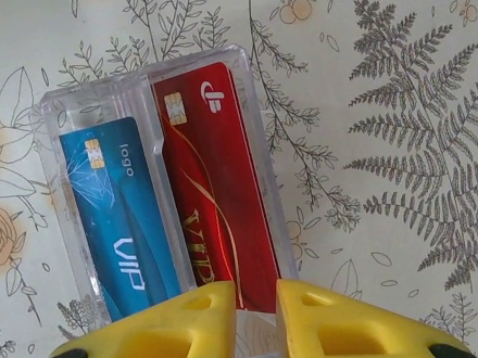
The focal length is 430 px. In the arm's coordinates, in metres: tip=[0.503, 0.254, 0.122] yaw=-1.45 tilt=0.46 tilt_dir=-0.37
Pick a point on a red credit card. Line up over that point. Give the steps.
Red credit card: at (211, 182)
Where the gripper would land: (218, 235)
Offset right in the picture ~ -0.003 m
Offset up in the picture ~ 0.019 m
Picture right, in the arm's axes = (cos(yaw), sin(yaw)) = (cos(-1.45), sin(-1.45)) = (0.121, -0.993)
Picture up, in the arm's axes = (-sin(yaw), cos(yaw)) = (0.993, 0.121)
Move = offset right * picture right + offset up * picture up = -0.003 * (0.121, -0.993) + 0.019 * (0.993, 0.121) = (0.019, 0.005) m
New position = tip + move = (0.503, 0.254) + (0.019, 0.005) = (0.522, 0.259) m
Length of the move = sqrt(0.019**2 + 0.005**2) = 0.01965 m
Lined up already (within 0.02 m)? 0.01965 < 0.02, so yes
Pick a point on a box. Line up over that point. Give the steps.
Box: at (265, 193)
Where the gripper would land: (218, 235)
Offset right in the picture ~ 0.013 m
Offset up in the picture ~ 0.017 m
Picture right, in the arm's axes = (cos(yaw), sin(yaw)) = (cos(-1.45), sin(-1.45)) = (0.121, -0.993)
Picture up, in the arm's axes = (-sin(yaw), cos(yaw)) = (0.993, 0.121)
Move = offset right * picture right + offset up * picture up = 0.013 * (0.121, -0.993) + 0.017 * (0.993, 0.121) = (0.018, -0.011) m
New position = tip + move = (0.503, 0.254) + (0.018, -0.011) = (0.521, 0.243) m
Length of the move = sqrt(0.018**2 + (-0.011)**2) = 0.021 m
Lined up already (within 0.02 m)? 0.021 >= 0.02, so no
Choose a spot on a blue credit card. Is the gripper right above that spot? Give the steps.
Blue credit card: at (118, 215)
Where the gripper would land: (218, 235)
Offset right in the picture ~ -0.035 m
Offset up in the picture ~ 0.006 m
Picture right, in the arm's axes = (cos(yaw), sin(yaw)) = (cos(-1.45), sin(-1.45)) = (0.121, -0.993)
Picture up, in the arm's axes = (-sin(yaw), cos(yaw)) = (0.993, 0.121)
Move = offset right * picture right + offset up * picture up = -0.035 * (0.121, -0.993) + 0.006 * (0.993, 0.121) = (0.002, 0.035) m
New position = tip + move = (0.503, 0.254) + (0.002, 0.035) = (0.505, 0.289) m
Length of the move = sqrt(0.002**2 + 0.035**2) = 0.035 m
Lined up (within 0.02 m)? 0.035 >= 0.02, so no
